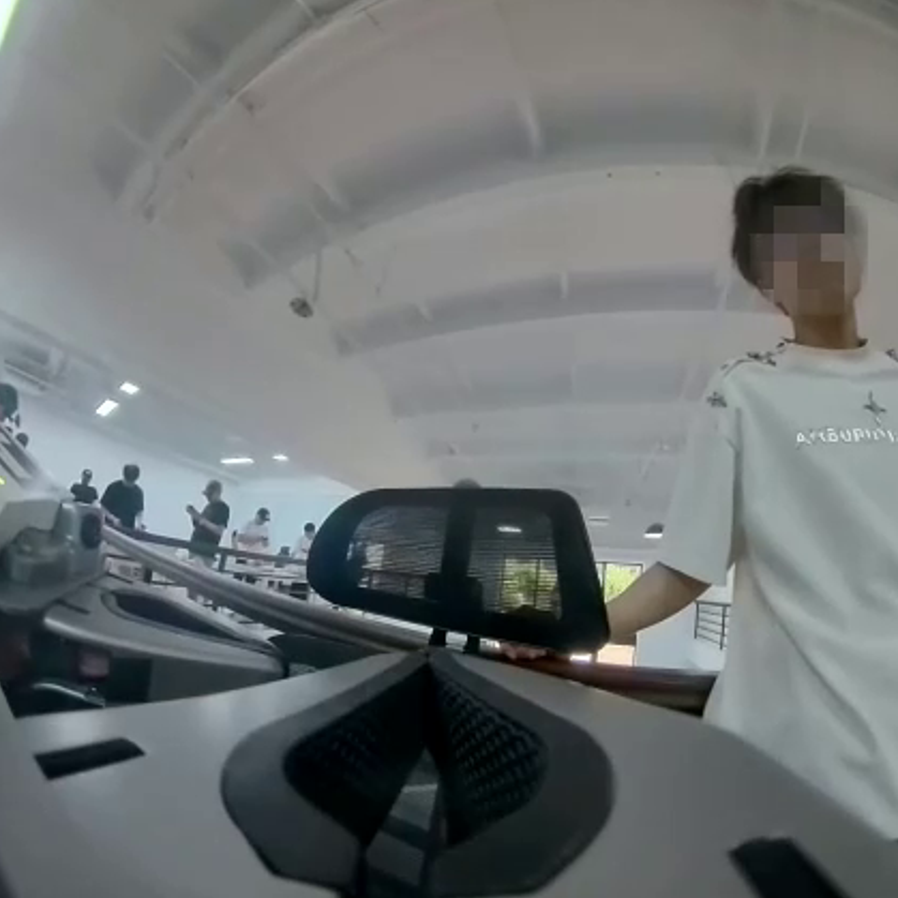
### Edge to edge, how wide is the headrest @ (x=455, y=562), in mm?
182 mm

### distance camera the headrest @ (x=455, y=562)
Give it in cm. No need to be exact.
39 cm

